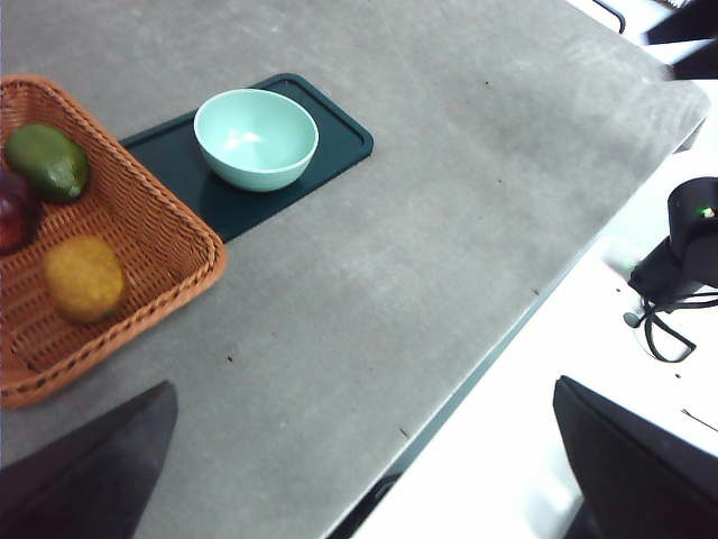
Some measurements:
Q: A puck slides from the green fruit at 48,161 horizontally toward the right border of the image. Will it go over the image's central vertical line?
A: yes
Q: Would it be wrong to say the green fruit at 48,161 is in the left half of the picture?
A: no
Q: If the camera swivels sideways, in which direction, left or right, does the golden oval fruit get centred before it is lost?
A: left
